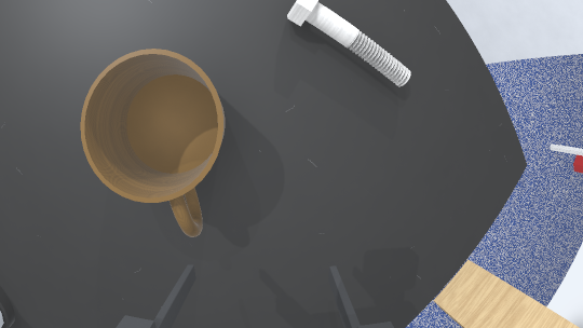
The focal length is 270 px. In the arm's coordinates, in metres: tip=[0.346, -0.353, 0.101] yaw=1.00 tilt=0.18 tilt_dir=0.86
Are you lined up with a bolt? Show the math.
Bolt: at (347, 36)
Spot straight below the gripper: (248, 221)
Offset right in the image: about 0.079 m
Offset up in the image: about 0.159 m
Image right, in the arm's axes = (cos(yaw), sin(yaw)) = (cos(1.00), sin(1.00)) = (0.540, 0.841)
Image up, in the arm's axes = (-sin(yaw), cos(yaw)) = (-0.841, 0.540)
Move = offset right * image right + offset up * image up = 0.079 * (0.540, 0.841) + 0.159 * (-0.841, 0.540) = (-0.091, 0.152) m
Target = tip + move = (0.346, -0.353) + (-0.091, 0.152) = (0.255, -0.201) m
Length of the move = sqrt((-0.091)^2 + 0.152^2) = 0.177 m
Lined up (within 0.02 m)? 0.177 >= 0.02, so no
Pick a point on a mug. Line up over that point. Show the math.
Mug: at (153, 131)
Spot straight below the gripper: (248, 221)
Offset right in the image: about -0.077 m
Offset up in the image: about 0.081 m
Image right, in the arm's axes = (cos(yaw), sin(yaw)) = (cos(1.00), sin(1.00)) = (0.540, 0.841)
Image up, in the arm's axes = (-sin(yaw), cos(yaw)) = (-0.841, 0.540)
Move = offset right * image right + offset up * image up = -0.077 * (0.540, 0.841) + 0.081 * (-0.841, 0.540) = (-0.110, -0.021) m
Target = tip + move = (0.346, -0.353) + (-0.110, -0.021) = (0.236, -0.374) m
Length of the move = sqrt((-0.110)^2 + (-0.021)^2) = 0.112 m
Lined up before moving (within 0.02 m)? 0.112 >= 0.02, so no
